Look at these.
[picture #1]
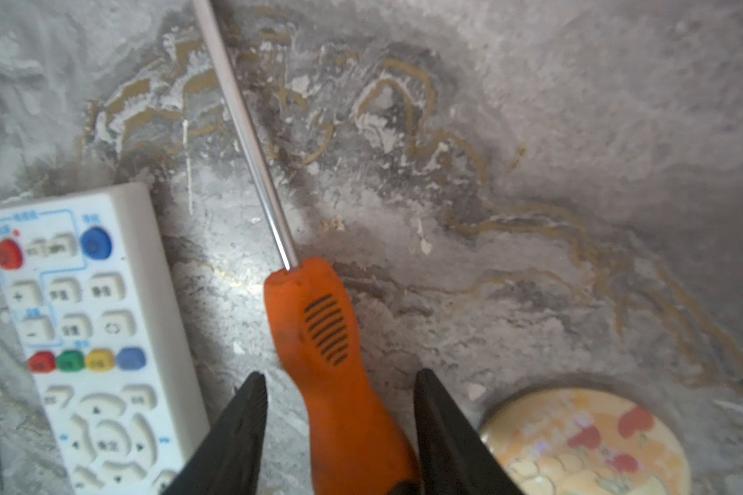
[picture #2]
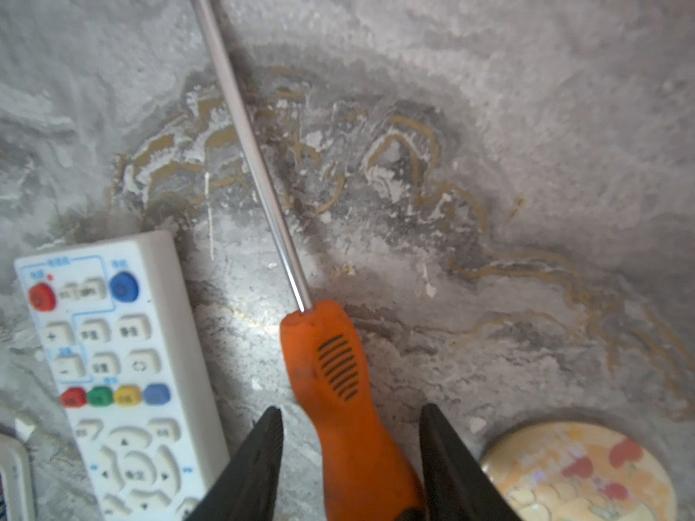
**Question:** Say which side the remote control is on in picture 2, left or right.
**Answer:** left

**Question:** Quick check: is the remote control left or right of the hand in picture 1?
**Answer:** left

